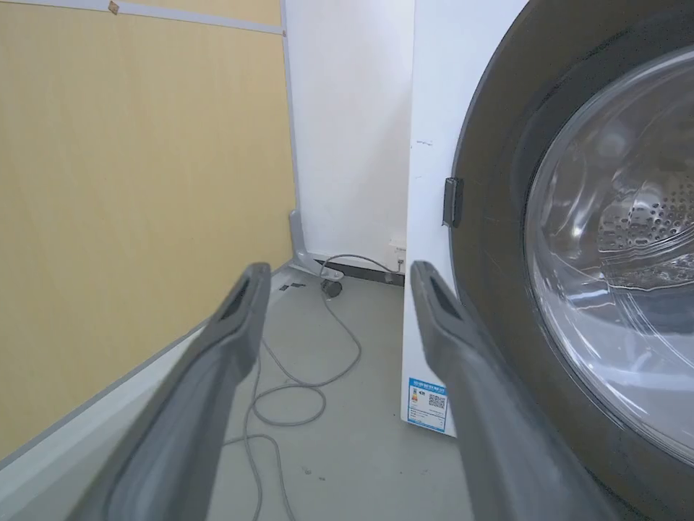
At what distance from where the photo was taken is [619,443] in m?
0.466

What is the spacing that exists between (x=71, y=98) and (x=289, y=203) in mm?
674

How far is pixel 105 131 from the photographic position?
62.2 centimetres

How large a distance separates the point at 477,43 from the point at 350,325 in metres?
0.784

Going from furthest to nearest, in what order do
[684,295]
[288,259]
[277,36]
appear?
1. [288,259]
2. [277,36]
3. [684,295]

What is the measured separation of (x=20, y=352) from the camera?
0.580 meters

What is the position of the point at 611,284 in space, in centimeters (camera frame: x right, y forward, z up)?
(34.7, 45.5, -3.1)

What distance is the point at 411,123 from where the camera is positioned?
0.436m

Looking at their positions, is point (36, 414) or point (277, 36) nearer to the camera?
point (36, 414)

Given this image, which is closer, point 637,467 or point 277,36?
point 637,467

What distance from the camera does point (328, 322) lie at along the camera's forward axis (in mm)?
1041

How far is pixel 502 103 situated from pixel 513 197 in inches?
4.46

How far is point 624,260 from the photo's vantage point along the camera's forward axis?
44.3 centimetres

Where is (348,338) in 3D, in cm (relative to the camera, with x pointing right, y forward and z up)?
(0.2, 96.7, -21.1)

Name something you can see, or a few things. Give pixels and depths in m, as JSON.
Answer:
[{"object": "door", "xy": [646, 254], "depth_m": 0.430}]

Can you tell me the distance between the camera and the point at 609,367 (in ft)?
1.549

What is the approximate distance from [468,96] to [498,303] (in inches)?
10.26

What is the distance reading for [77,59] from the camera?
1.819 feet
